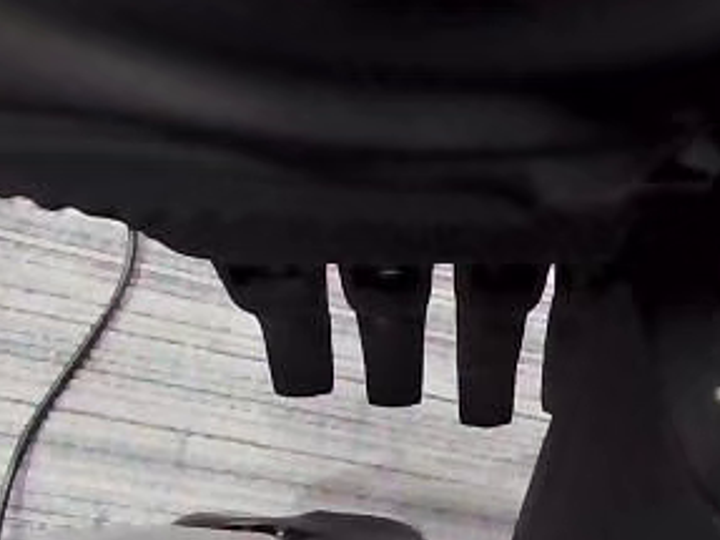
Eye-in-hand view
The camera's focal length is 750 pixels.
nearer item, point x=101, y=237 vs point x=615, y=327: point x=615, y=327
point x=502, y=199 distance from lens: 62 mm
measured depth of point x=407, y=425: 584 mm
